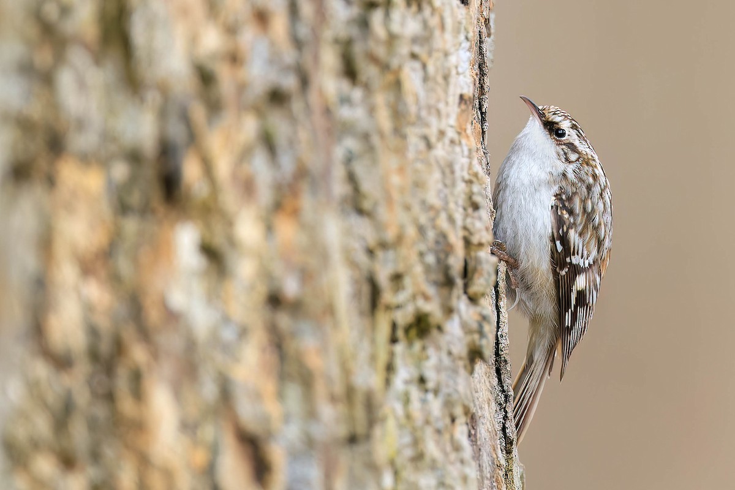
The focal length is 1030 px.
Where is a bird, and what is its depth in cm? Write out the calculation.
Position in the image: (550, 243)
Edges: (520, 440), (555, 108)
Size in the image = √((555 − 520)² + (440 − 108)²) = 334 px
Physical size ≈ 10.7 cm
Distance from the camera = focal length × physical size ÷ size in the image = 1030 × 10.7 ÷ 334 = 33.0 cm
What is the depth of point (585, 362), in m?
0.417
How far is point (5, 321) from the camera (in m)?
0.179
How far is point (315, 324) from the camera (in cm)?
18.6
